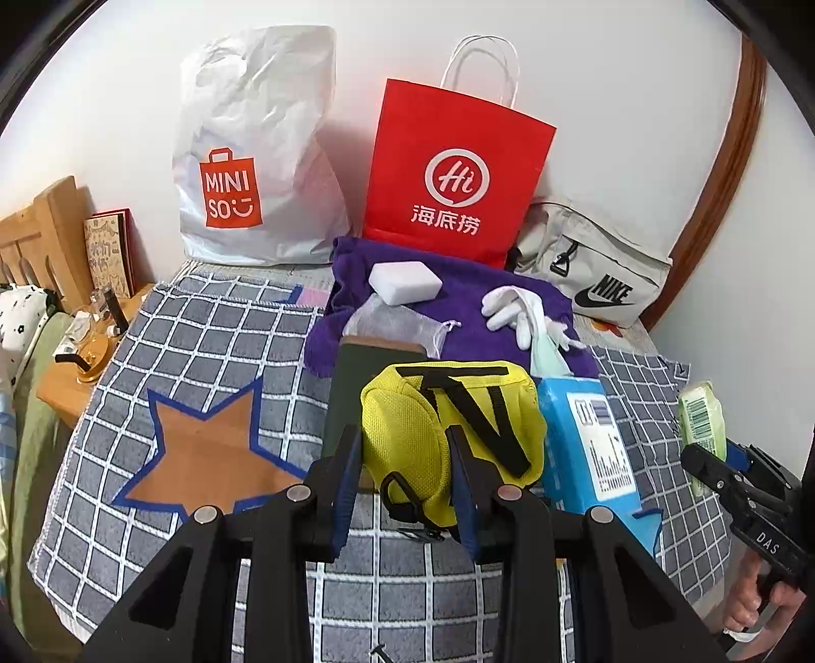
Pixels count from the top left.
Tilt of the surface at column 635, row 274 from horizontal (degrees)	59
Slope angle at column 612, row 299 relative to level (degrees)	83
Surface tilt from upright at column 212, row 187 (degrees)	1
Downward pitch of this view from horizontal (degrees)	43
